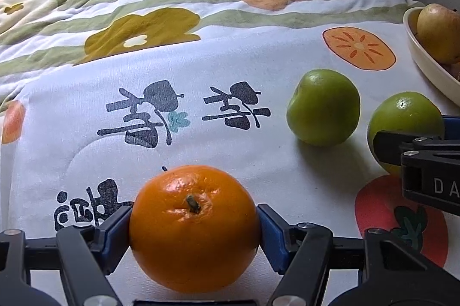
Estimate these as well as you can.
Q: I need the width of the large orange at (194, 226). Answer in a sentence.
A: I'd estimate 2.1 inches.
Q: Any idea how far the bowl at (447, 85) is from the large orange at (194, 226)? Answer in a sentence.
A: The distance is about 10.9 inches.
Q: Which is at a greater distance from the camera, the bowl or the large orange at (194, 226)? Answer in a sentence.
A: It would be the bowl.
